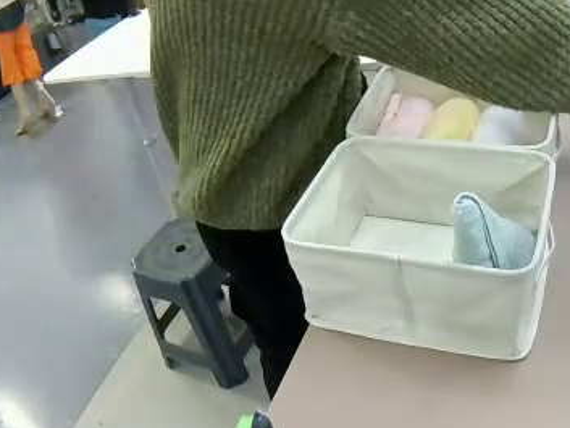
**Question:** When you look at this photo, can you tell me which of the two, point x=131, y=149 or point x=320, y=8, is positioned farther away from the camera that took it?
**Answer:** point x=131, y=149

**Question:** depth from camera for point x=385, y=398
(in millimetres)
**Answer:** 607 mm

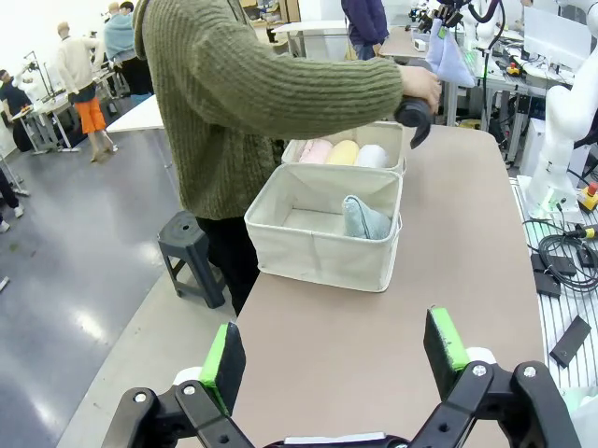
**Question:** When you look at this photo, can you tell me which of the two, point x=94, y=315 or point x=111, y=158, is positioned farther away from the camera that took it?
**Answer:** point x=111, y=158

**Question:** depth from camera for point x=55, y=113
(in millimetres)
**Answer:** 3327 mm

